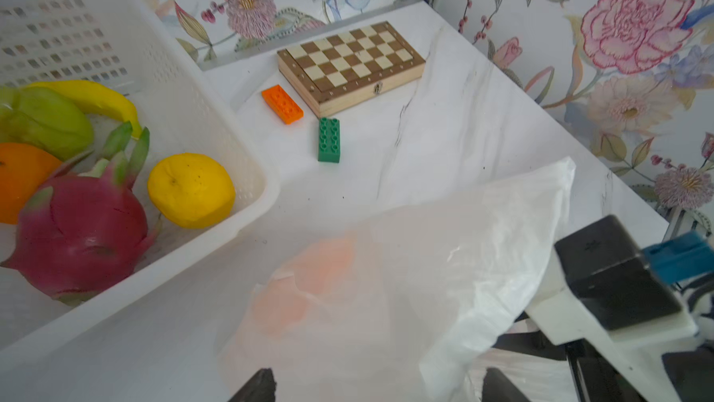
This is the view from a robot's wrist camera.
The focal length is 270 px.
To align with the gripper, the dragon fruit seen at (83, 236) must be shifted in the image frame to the right.
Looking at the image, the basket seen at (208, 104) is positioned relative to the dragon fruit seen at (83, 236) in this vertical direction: up.
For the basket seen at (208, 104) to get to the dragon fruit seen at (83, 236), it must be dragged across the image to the left.
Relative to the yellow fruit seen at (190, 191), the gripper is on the right.
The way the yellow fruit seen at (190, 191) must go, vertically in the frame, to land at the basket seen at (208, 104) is up.
